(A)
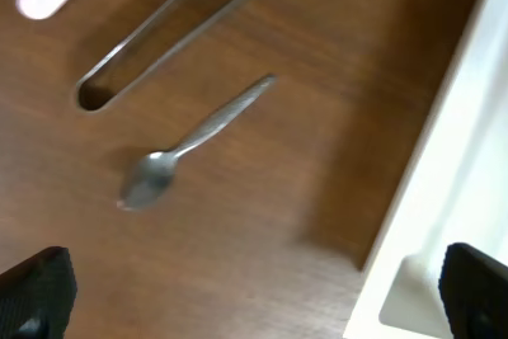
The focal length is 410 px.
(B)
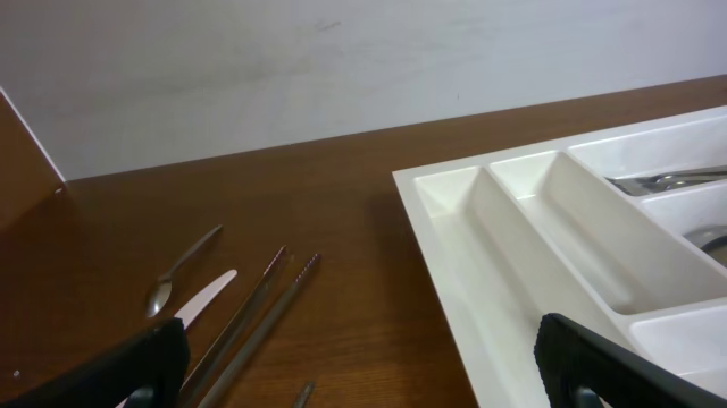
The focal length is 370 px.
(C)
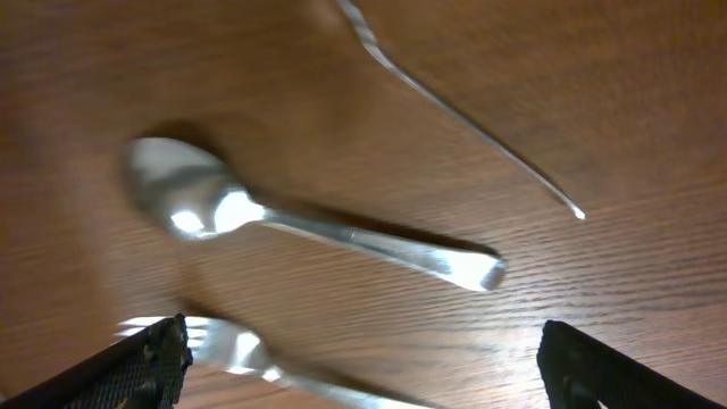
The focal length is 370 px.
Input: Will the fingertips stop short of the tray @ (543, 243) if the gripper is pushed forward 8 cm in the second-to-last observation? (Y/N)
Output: Y.
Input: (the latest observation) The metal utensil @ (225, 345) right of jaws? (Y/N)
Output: N.
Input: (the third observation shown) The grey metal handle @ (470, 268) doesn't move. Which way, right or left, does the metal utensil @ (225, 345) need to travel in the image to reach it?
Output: Right.
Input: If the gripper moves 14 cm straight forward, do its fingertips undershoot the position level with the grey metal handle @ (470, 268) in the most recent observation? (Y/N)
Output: N.
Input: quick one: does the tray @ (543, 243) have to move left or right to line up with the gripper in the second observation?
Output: Left.
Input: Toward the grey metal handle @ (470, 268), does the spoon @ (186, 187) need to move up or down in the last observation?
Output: Down.
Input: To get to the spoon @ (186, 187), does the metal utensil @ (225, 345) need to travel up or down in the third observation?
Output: Up.
